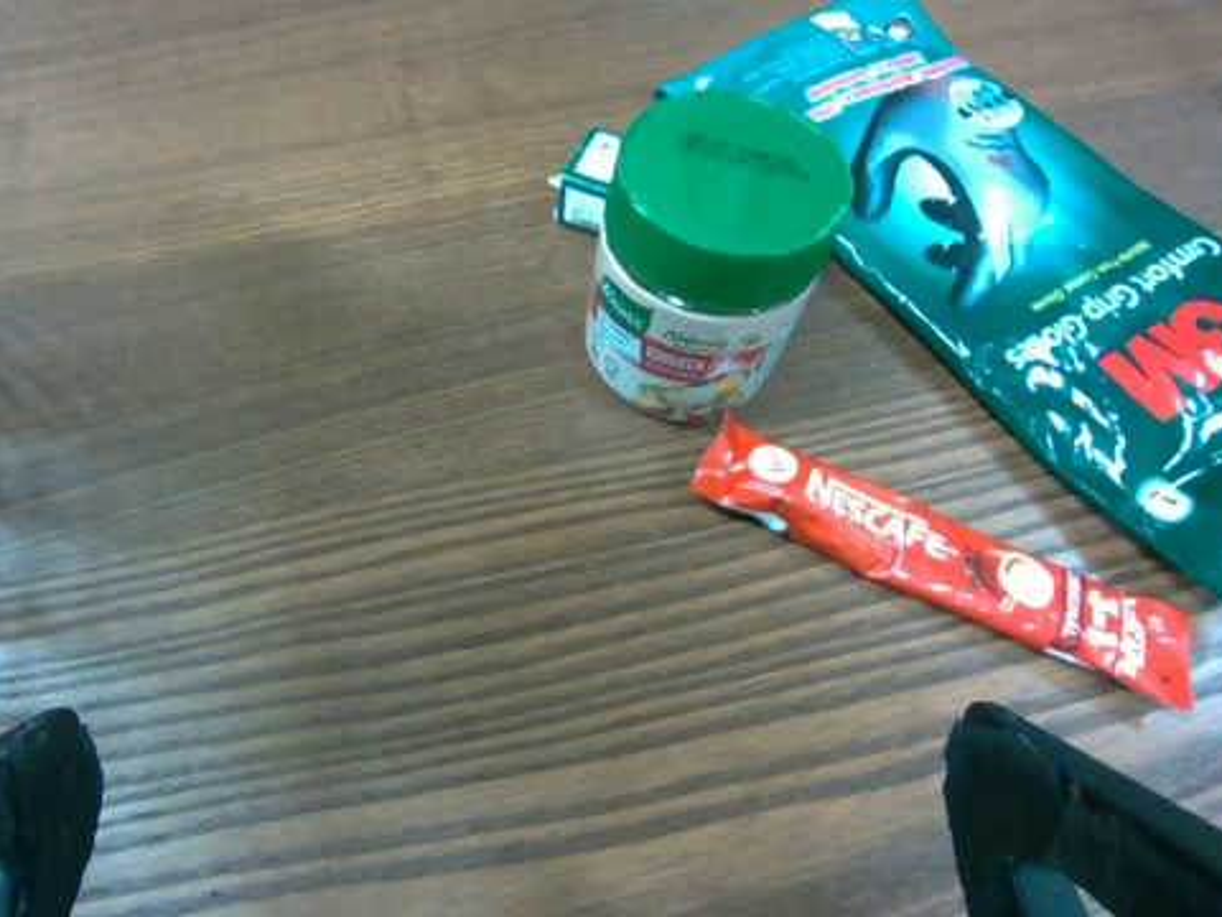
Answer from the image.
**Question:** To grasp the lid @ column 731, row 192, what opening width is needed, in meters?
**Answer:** approx. 0.061 m

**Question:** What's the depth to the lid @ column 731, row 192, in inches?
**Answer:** approx. 8.8 in

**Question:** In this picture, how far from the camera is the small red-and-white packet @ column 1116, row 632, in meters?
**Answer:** approx. 0.242 m

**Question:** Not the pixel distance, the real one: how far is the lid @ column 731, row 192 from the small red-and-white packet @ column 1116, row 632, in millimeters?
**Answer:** approx. 172 mm

